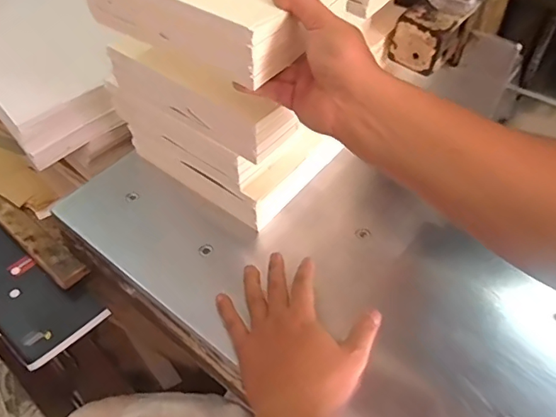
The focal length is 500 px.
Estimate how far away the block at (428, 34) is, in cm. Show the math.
Endpoints: (426, 2), (393, 63)
Real size ≈ 8.4 cm
Size in the image = √((426 − 393)² + (63 − 2)²) = 69 px
Distance from the camera = focal length × real size / size in the image = 500 × 8.4 / 69 = 60.9 cm
